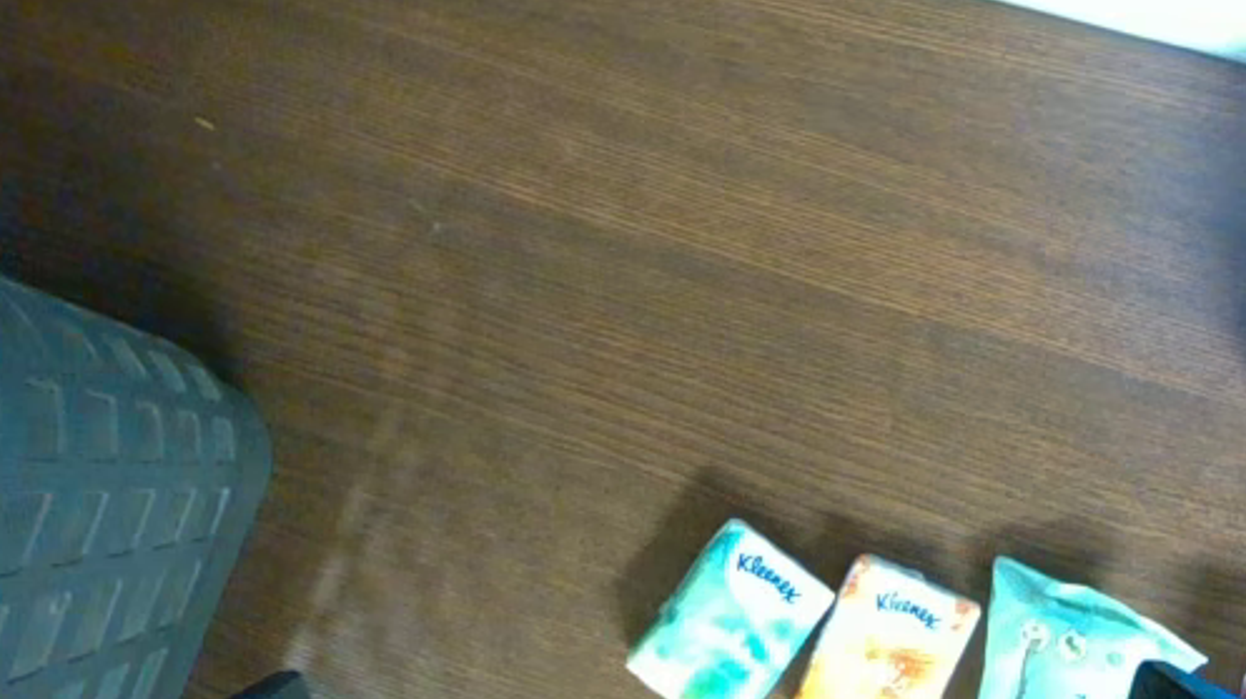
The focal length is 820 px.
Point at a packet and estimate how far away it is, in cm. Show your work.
Position in the image: (901, 627)
Endpoints: (821, 639), (941, 692)
Apparent size = sqrt((941 - 821)^2 + (692 - 639)^2) = 131 px
Physical size ≈ 5.2 cm
Depth = focal length * physical size / apparent size = 820 * 5.2 / 131 = 32.5 cm
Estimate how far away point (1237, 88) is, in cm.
36.2
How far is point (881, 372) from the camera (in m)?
0.361
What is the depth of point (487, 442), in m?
0.368
